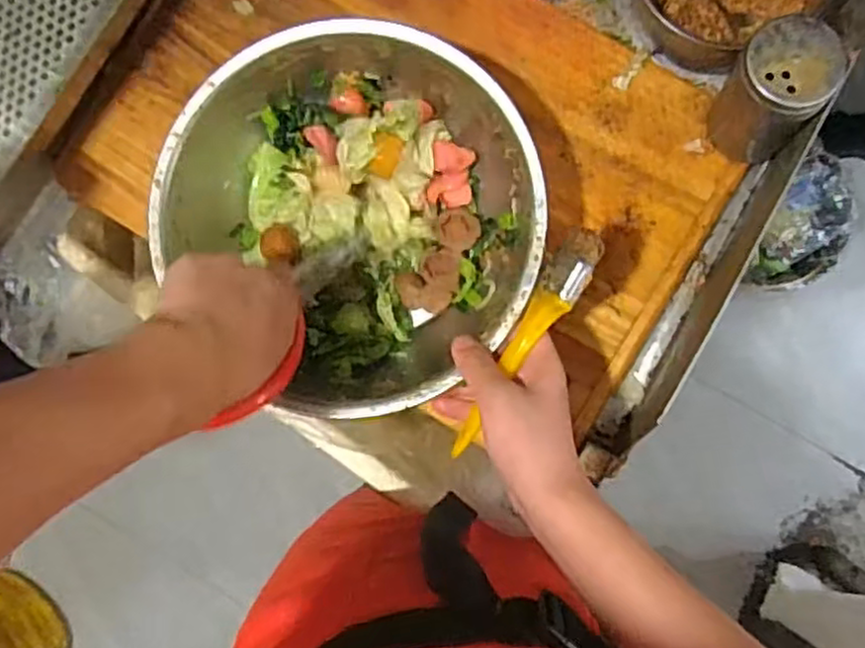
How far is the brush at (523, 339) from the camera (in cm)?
48.1
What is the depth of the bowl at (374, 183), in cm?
53.8
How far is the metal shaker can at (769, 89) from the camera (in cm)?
51.6
